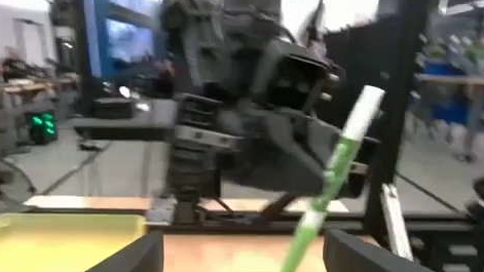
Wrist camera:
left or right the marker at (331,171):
right
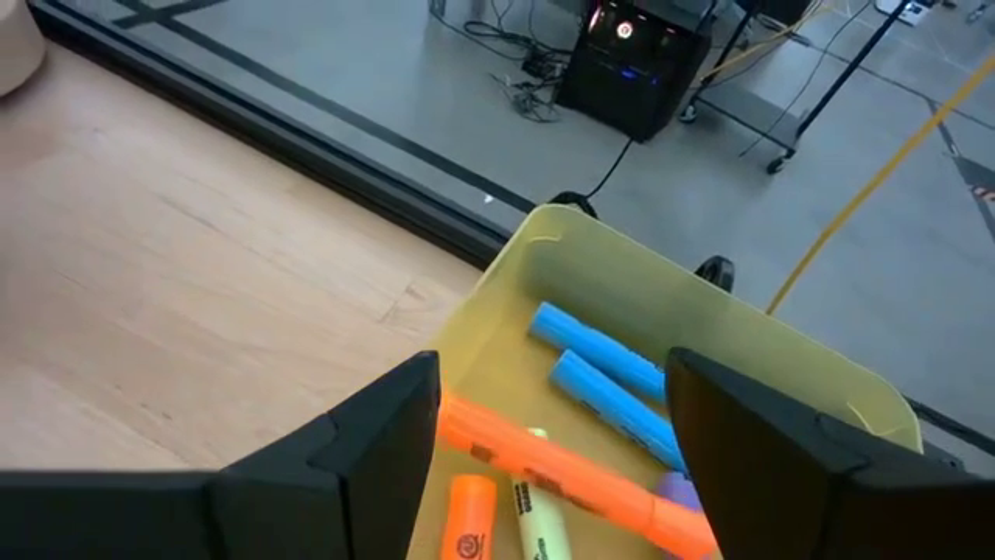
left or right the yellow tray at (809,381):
right
